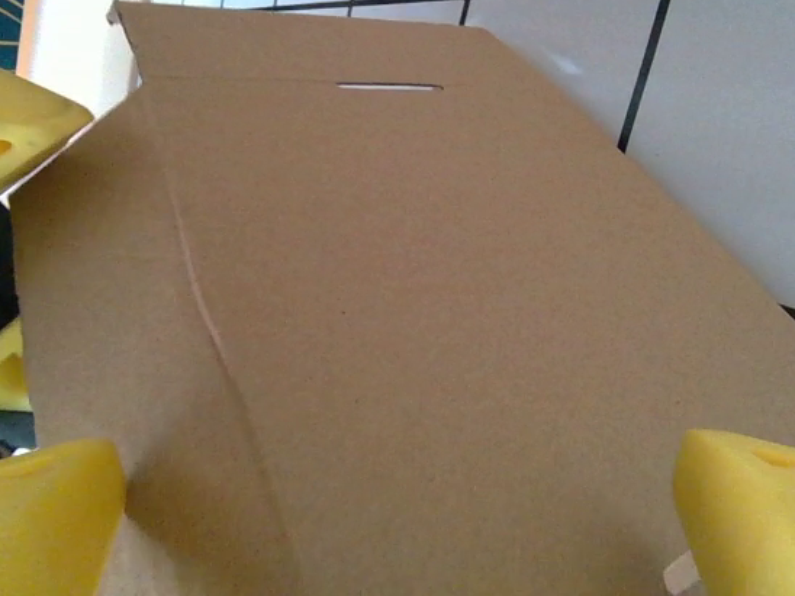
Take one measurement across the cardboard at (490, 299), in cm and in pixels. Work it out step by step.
Actual span ≈ 20.2 cm
Edge pixels: (21, 299), (772, 299)
Span in the image = 772 - 21 = 751 px
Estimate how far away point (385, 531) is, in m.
0.092
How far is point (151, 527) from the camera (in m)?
0.093
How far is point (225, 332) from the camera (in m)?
0.110
